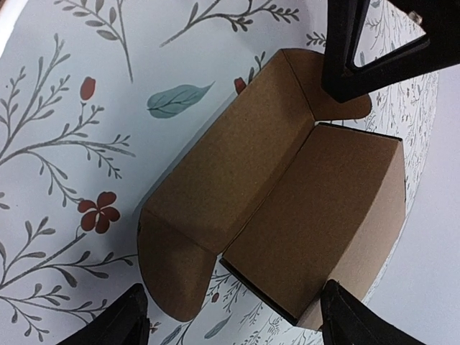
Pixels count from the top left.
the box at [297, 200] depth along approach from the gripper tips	46mm
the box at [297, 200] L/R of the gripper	right
